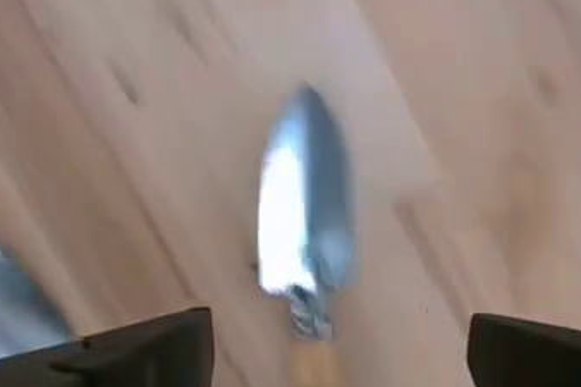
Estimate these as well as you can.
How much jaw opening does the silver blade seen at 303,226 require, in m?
Something like 0.031 m.
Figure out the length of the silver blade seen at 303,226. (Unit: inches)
I'd say 2.9 in.
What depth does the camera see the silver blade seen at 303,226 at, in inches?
The silver blade seen at 303,226 sits about 7.4 in away.
